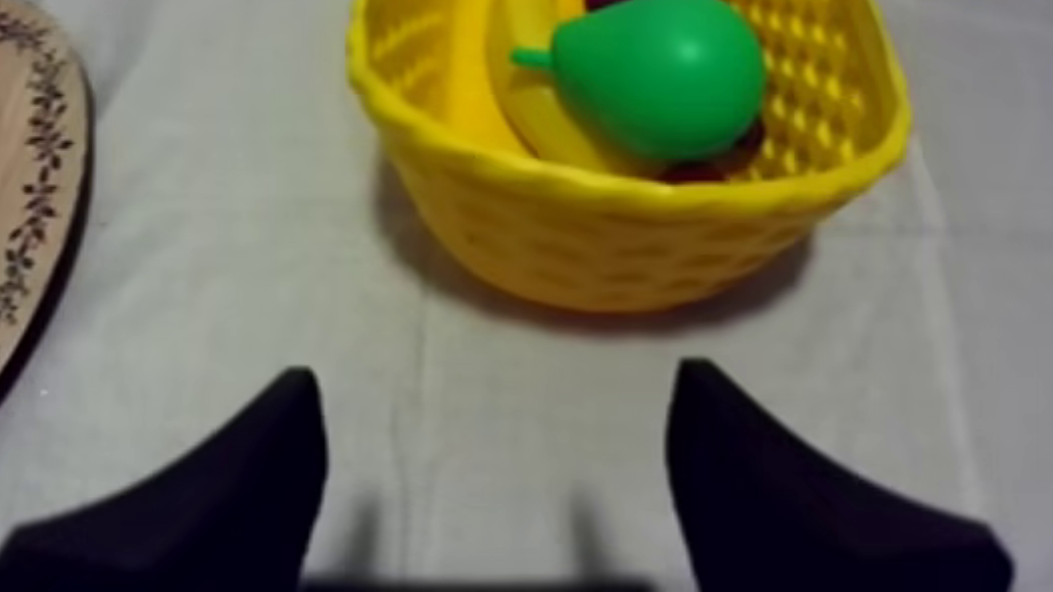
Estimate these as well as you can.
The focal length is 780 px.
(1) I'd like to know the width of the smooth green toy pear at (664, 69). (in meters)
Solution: 0.075 meters
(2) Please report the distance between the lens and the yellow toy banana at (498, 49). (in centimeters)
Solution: 33.5 centimeters
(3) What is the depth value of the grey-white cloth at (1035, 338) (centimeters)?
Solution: 30.5 centimeters
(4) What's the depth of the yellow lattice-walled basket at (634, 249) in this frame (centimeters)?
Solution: 23.0 centimeters
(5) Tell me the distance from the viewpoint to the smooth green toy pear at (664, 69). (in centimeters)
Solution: 26.5 centimeters
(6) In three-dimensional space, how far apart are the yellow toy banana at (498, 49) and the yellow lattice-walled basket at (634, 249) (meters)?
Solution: 0.141 meters
